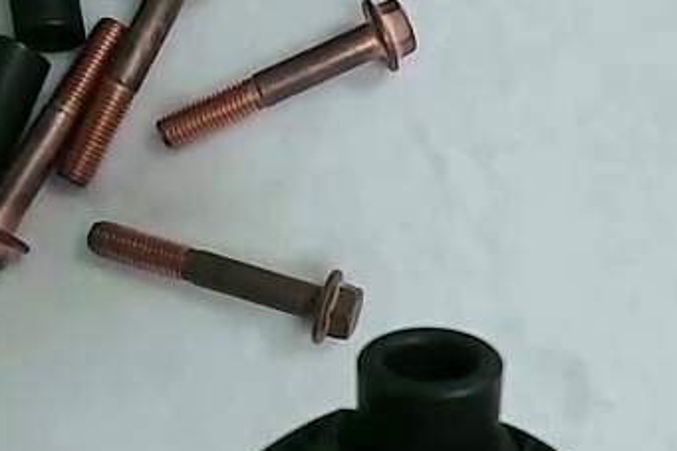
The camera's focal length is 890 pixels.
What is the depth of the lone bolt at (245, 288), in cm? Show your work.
Real span ≈ 6.6 cm
Edges: (116, 261), (359, 313)
Span in the image = √((359 - 116)² + (313 - 261)²) = 249 px
Distance from the camera = focal length · real span / span in the image = 890 · 6.6 / 249 = 23.6 cm
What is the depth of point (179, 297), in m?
0.245
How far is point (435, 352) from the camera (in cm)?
13.9
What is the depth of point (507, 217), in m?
0.255
